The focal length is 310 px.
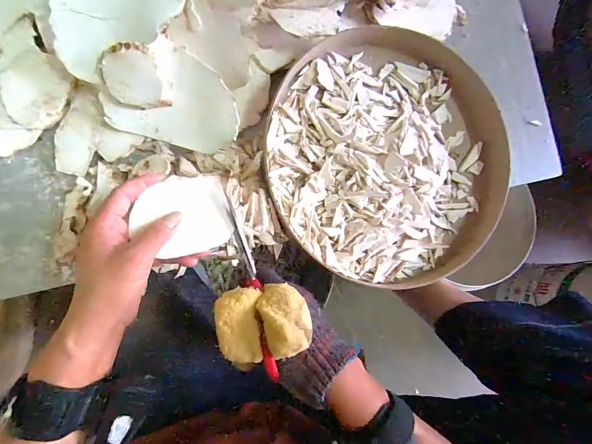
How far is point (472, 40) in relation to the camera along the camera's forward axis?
44.2cm

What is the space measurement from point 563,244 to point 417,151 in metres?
0.81

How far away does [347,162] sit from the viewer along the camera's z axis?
36.8 centimetres

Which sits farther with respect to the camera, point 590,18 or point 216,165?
point 590,18

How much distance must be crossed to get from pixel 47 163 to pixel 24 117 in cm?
4.9

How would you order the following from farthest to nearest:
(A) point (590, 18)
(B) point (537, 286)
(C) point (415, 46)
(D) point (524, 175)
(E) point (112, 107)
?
(B) point (537, 286), (A) point (590, 18), (D) point (524, 175), (C) point (415, 46), (E) point (112, 107)

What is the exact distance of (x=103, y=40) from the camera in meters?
0.30

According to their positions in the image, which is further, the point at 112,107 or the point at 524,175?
the point at 524,175

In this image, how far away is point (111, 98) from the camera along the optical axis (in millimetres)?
320

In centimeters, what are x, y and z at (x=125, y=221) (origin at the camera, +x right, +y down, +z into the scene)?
(-15.6, -0.1, 28.2)

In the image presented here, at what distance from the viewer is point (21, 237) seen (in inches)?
13.10

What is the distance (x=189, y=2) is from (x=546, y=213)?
3.372 ft

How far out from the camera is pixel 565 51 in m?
0.71

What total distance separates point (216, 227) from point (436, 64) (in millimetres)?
352

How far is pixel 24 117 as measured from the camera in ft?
1.07

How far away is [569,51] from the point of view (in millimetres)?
699

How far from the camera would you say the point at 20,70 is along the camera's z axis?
32.1cm

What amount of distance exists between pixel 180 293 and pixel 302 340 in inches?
9.18

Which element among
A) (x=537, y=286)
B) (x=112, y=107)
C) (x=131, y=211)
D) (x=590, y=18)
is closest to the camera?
(x=131, y=211)

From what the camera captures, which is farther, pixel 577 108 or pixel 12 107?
pixel 577 108

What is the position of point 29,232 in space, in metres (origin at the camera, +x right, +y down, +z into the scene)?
(-0.289, 0.011, 0.335)

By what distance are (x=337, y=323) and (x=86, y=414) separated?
0.72 metres

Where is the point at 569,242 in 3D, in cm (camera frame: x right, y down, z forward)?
(75.7, 5.7, 85.5)
